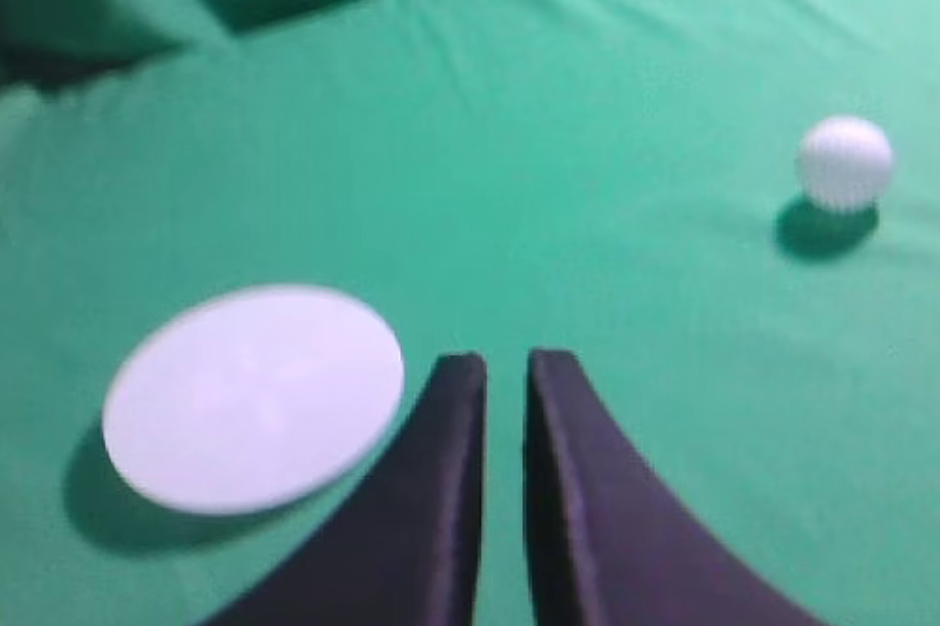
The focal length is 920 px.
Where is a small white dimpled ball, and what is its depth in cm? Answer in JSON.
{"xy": [845, 155], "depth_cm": 38.7}
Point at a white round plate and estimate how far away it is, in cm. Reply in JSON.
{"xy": [264, 390], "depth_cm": 37.8}
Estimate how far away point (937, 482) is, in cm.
29.3
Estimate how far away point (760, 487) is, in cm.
30.3
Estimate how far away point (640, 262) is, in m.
0.406
